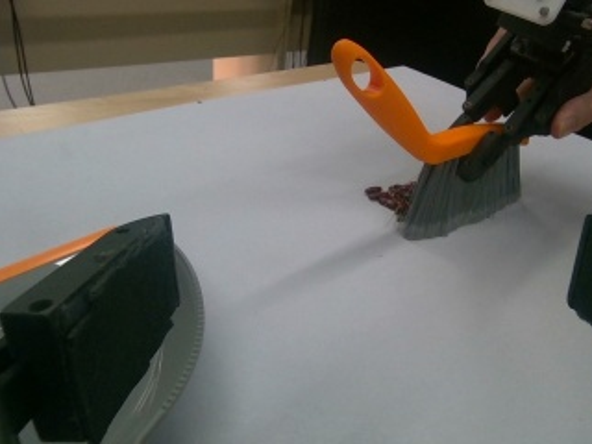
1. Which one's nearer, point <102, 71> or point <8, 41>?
Point <8, 41>.
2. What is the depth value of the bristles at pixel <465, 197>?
31.5cm.
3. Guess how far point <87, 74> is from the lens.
143.7cm.
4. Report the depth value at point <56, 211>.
28.0cm.
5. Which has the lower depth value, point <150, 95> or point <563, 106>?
Point <563, 106>.
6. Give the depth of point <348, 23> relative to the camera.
138.7cm.
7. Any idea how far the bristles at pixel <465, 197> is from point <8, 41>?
145.1cm.
